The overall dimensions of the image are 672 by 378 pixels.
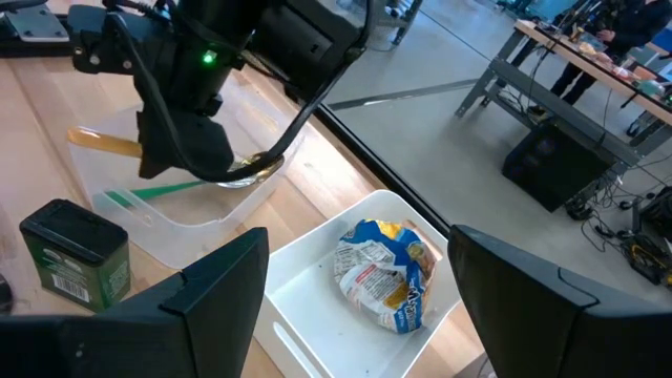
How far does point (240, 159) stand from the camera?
446 millimetres

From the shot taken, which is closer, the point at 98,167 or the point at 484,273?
the point at 484,273

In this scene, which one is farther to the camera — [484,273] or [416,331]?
[416,331]

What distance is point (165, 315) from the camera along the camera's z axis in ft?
0.18

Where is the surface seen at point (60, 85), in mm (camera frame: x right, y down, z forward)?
(-336, -125, 413)

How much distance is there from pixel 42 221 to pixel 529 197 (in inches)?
108.66

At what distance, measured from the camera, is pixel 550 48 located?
7.379 feet

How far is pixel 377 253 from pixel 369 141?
6.386 feet

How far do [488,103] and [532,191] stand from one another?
4.179ft

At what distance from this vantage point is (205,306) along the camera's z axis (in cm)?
6.5

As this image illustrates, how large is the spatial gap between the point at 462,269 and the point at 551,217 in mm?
2741

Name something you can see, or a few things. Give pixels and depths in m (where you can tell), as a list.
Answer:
- crumpled snack packet (382, 274): 0.311 m
- clear plastic container (184, 214)
- green stick (156, 193): 0.364 m
- small green tin (67, 252): 0.220 m

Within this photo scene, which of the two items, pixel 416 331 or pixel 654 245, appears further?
pixel 654 245

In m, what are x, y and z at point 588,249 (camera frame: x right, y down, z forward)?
(1.727, 0.420, 2.292)

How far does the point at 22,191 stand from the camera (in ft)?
1.02

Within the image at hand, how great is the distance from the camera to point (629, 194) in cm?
302.7

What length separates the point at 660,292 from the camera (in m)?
2.26

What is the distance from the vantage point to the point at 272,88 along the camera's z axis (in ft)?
1.93
